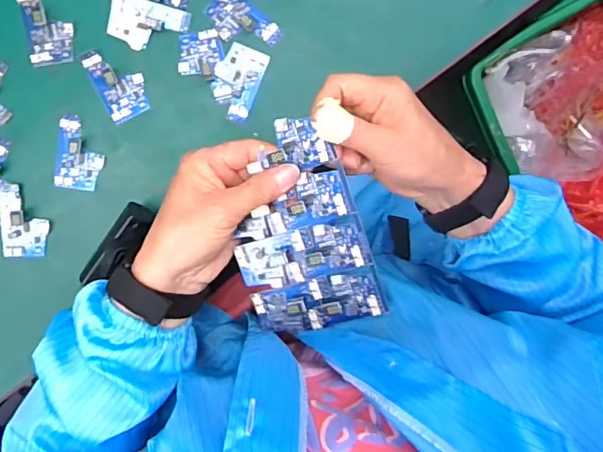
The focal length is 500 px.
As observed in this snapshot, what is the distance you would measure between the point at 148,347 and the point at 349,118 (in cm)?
20.4

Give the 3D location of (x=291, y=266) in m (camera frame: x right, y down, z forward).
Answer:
(-0.007, 0.030, 0.363)

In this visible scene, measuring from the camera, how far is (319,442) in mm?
268

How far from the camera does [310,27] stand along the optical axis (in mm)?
411

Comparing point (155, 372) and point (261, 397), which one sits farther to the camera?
point (155, 372)

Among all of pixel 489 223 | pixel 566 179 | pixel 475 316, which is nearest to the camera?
pixel 475 316

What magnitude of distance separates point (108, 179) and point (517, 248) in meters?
0.326

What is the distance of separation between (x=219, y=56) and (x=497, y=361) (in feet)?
0.994

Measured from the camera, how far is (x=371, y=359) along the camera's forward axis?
30.8 centimetres

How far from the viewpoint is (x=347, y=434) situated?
267 millimetres

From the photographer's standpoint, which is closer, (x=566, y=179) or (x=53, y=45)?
(x=53, y=45)

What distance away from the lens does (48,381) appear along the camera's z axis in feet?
1.100

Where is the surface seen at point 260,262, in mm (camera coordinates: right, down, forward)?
(-30, 27, 367)

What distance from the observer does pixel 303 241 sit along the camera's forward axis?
0.355m

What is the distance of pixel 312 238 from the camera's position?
1.155ft

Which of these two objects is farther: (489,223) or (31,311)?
(31,311)

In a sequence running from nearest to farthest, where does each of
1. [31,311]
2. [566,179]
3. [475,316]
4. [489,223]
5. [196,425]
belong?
[196,425], [475,316], [489,223], [31,311], [566,179]

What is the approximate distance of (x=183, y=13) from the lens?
0.398m

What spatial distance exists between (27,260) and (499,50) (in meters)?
0.546

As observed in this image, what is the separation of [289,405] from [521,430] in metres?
0.120

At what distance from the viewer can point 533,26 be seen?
595mm

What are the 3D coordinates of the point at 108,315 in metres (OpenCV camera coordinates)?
(-0.131, 0.061, 0.340)

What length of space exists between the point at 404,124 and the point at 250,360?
0.183 metres
